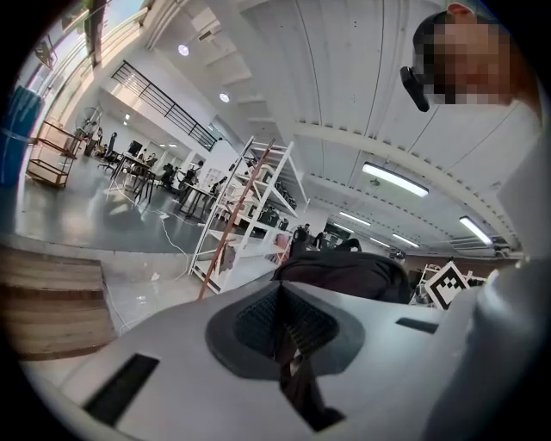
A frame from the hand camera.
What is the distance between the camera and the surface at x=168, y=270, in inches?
about 45.8 inches
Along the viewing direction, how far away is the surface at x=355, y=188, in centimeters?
about 319.1 centimeters
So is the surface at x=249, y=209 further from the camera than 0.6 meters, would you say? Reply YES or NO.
YES
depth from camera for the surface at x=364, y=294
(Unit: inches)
about 7.3 inches
